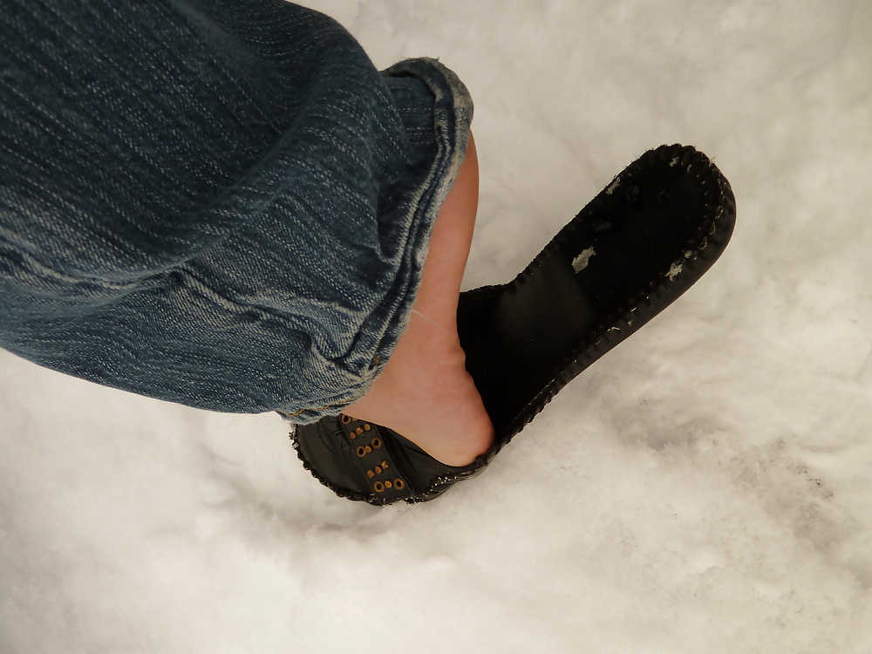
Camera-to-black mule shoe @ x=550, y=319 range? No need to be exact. 14 inches.
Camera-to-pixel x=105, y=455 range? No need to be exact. 19 inches.
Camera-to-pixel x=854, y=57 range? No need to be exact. 15 inches.
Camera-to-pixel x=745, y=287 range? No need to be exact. 15 inches.
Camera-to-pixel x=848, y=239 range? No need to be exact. 15 inches.
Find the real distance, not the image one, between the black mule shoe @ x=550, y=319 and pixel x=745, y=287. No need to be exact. 5 inches.
